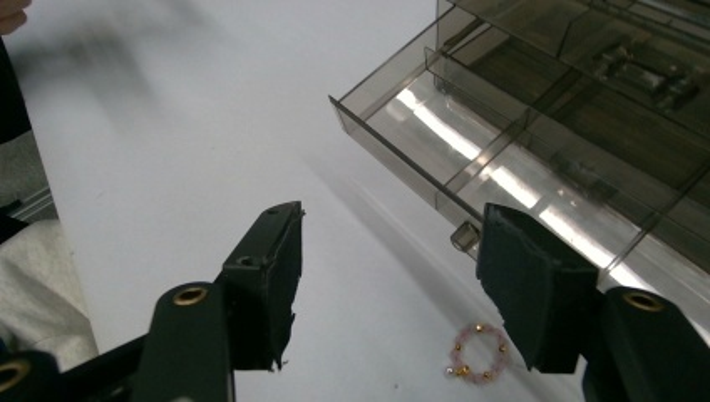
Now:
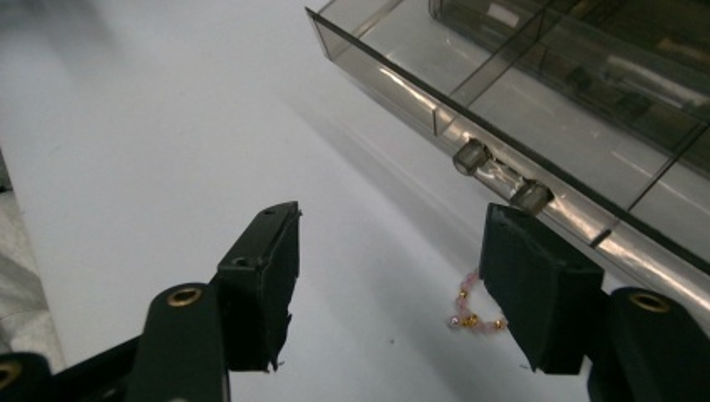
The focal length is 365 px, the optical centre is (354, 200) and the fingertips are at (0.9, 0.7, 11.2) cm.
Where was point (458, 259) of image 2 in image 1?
[454, 315]
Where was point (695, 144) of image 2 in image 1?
[660, 224]
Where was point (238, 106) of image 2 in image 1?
[264, 163]
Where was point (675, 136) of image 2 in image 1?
[640, 216]
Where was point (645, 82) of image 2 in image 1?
[612, 174]
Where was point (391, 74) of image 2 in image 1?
[397, 156]
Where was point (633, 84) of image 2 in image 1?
[603, 174]
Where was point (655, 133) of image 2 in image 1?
[624, 211]
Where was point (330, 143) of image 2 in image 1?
[345, 202]
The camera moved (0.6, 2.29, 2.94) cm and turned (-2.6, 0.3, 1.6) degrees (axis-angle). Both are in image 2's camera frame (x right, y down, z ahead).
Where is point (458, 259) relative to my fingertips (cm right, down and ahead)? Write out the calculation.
In image 1: (454, 315)
Lens distortion: small
Corrected for the turn = (454, 315) rotated by (2.6, -0.3, -1.6) degrees = (454, 294)
Parallax in y = 294 − 259 = 35 px
Pixels from centre = 294 − 200 = 94 px
Depth = (focal length × move down − pixels from centre × move ahead) / parallax = (365 × 2.29 − 94 × 2.94) / 35 = (835.85 − 276.36) / 35 = 559.49 / 35 = 16.0 cm
Right of the camera = (x − centre x) × depth / focal length = (458 − 354) × 16.0 / 365 = 4.6 cm
Down from the camera = (y − centre y) × depth / focal length = (259 − 200) × 16.0 / 365 = 2.6 cm
From the fingertips = (right, down, depth) − fingertips = (4.6, 2.6, 16.0) − (0.9, 0.7, 11.2) = (3.7, 1.9, 4.8) cm
Would the fingertips close on that exact spot? no
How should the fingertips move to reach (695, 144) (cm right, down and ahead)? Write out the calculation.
In image 1: (660, 224)
Lens distortion: small
Corrected for the turn = (660, 224) rotated by (2.6, -0.3, -1.6) degrees = (657, 199)
Parallax in y = 199 − 144 = 55 px
Pixels from centre = 199 − 200 = -1 px
Depth = (focal length × move down − pixels from centre × move ahead) / parallax = (365 × 2.29 − (-1) × 2.94) / 55 = (835.85 − (-2.94)) / 55 = 838.79 / 55 = 15.3 cm
Right of the camera = (x − centre x) × depth / focal length = (695 − 354) × 15.3 / 365 = 14.3 cm
Down from the camera = (y − centre y) × depth / focal length = (144 − 200) × 15.3 / 365 = -2.3 cm
From the fingertips = (right, down, depth) − fingertips = (14.3, -2.3, 15.3) − (0.9, 0.7, 11.2) = (13.4, -3.0, 4.1) cm
Would the fingertips close on that exact spot? no
